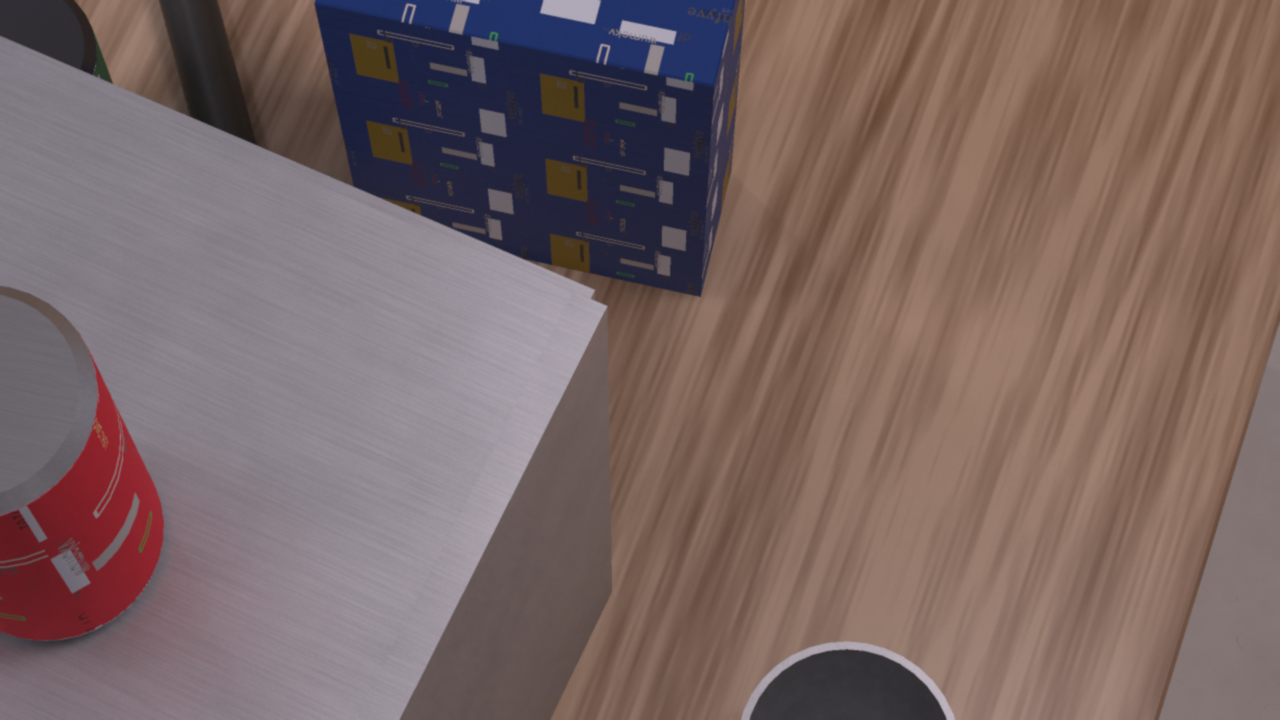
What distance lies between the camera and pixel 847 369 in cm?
119.3

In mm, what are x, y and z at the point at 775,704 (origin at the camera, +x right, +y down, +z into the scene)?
(52, 133, 1080)

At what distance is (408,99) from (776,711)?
0.277 m

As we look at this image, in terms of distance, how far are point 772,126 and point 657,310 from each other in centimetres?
10.1

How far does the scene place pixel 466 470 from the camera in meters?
0.851

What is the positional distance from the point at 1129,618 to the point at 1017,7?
0.936 ft

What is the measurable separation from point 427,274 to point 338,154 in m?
0.366

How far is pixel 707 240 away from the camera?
116.7cm

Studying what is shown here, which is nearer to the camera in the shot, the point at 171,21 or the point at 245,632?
the point at 245,632

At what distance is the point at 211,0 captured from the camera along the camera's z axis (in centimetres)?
123.3

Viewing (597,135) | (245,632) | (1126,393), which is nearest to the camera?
(245,632)

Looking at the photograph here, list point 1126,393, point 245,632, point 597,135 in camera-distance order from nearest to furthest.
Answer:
point 245,632 < point 597,135 < point 1126,393

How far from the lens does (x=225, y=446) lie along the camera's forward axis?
853 mm

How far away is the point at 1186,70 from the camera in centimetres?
124.6

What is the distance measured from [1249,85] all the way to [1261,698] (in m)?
0.712

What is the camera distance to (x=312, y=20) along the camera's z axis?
4.111ft

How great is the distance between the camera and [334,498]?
2.780 feet

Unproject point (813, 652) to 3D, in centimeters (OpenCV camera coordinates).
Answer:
(6.6, 11.1, 106.3)

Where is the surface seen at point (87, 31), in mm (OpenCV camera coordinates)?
(-222, -132, 1129)

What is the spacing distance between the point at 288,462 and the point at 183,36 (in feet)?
1.377

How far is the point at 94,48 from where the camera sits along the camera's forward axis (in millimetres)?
1128

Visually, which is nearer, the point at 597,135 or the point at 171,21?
the point at 597,135

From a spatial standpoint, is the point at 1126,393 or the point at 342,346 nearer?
the point at 342,346
